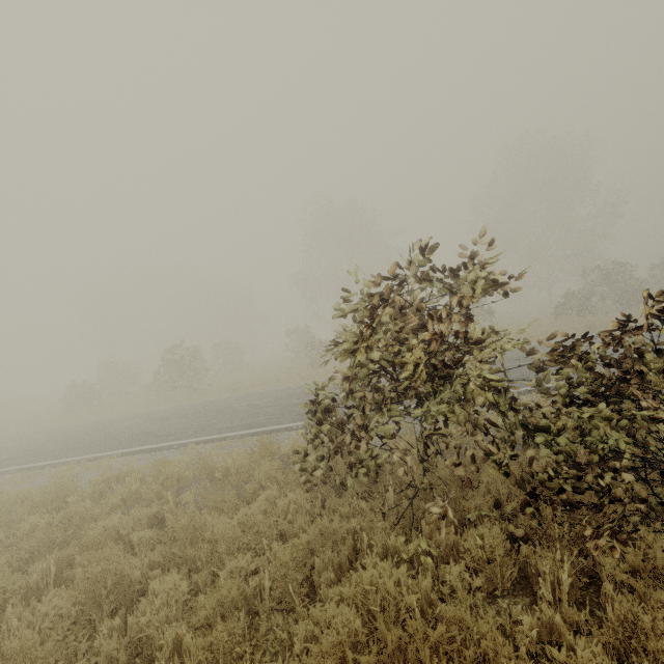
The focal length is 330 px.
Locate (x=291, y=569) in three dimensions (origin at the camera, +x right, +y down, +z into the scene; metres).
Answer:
(-0.46, 2.65, 3.71)

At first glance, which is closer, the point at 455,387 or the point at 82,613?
the point at 455,387

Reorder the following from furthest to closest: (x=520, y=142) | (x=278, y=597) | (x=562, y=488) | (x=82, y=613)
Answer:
(x=520, y=142)
(x=82, y=613)
(x=278, y=597)
(x=562, y=488)

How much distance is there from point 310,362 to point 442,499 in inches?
747

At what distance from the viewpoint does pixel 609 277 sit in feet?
72.2

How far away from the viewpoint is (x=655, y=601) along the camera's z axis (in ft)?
8.80

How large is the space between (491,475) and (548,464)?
0.99m

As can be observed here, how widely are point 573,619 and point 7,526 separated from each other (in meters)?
9.01

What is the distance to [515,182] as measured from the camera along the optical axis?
113 feet

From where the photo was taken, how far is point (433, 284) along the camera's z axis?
4539 millimetres

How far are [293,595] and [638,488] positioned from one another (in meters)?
3.31

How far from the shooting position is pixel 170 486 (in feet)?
21.9

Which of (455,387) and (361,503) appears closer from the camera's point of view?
(455,387)

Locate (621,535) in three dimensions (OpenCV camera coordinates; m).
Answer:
(2.89, 2.03, 3.31)

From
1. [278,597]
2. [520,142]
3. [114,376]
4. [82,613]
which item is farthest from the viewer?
[520,142]

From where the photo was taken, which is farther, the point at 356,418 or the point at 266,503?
the point at 266,503

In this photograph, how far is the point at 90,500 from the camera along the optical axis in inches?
277

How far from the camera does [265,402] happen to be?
13.2m
